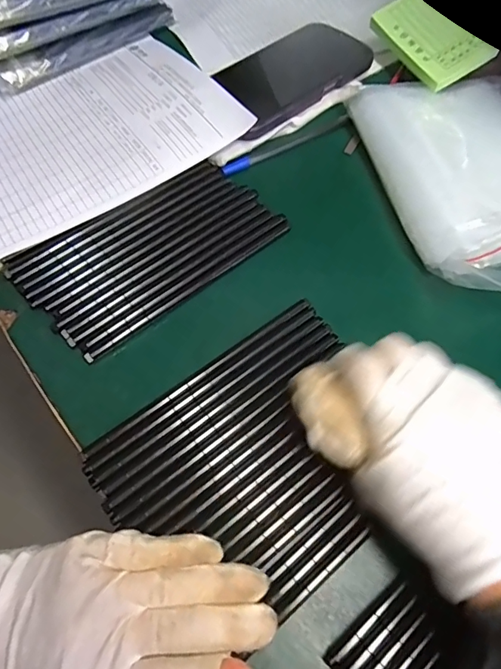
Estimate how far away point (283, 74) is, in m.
0.41
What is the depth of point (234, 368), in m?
0.29
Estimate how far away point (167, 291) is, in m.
0.32
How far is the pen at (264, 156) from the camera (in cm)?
38.9
